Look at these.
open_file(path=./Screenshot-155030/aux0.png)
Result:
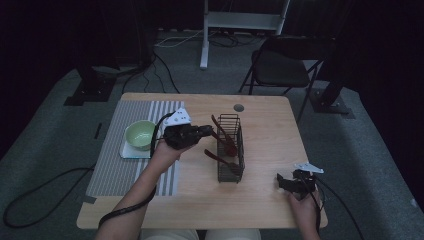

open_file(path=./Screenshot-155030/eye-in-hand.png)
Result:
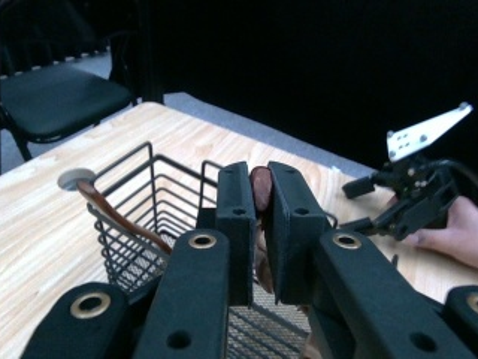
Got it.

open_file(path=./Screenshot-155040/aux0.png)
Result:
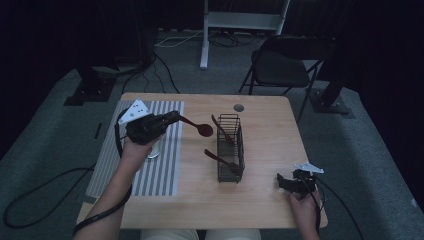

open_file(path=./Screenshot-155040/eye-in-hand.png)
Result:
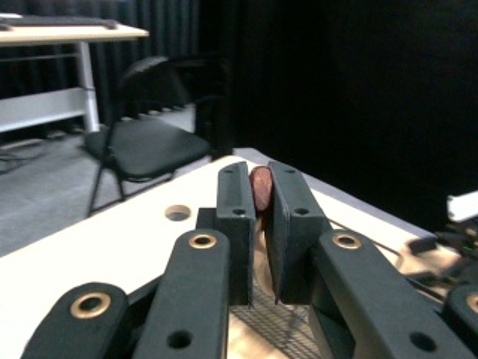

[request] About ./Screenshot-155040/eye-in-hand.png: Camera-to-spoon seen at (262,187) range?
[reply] 4 inches
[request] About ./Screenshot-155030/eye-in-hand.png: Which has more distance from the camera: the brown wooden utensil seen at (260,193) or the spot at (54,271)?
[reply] the spot at (54,271)
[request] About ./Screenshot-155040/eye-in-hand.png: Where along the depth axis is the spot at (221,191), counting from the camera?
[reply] 4 inches
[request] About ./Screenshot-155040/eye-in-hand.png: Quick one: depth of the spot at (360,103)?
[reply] 50 inches
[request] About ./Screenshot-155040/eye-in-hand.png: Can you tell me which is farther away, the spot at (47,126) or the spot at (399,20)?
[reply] the spot at (47,126)
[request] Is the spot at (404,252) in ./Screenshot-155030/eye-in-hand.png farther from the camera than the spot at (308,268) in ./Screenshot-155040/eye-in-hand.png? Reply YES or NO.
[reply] YES
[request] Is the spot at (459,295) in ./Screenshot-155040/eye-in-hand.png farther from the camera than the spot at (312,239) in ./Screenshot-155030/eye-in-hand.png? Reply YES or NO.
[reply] NO
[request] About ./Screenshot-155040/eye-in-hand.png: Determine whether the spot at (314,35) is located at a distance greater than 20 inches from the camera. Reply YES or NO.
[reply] YES
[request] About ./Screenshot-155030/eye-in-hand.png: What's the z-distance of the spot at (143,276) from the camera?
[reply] 13 inches
